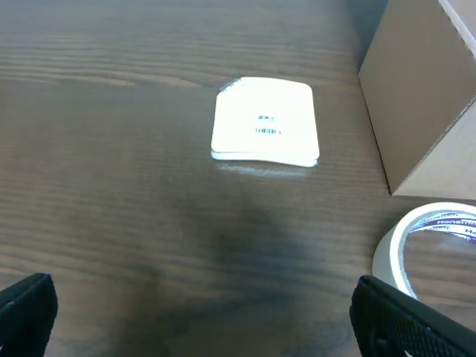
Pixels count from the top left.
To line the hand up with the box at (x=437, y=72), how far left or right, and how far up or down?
13.3 centimetres to the right, 4.7 centimetres up

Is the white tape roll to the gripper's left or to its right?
right

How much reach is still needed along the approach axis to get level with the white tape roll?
9.2 centimetres

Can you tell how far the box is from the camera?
17.8 centimetres

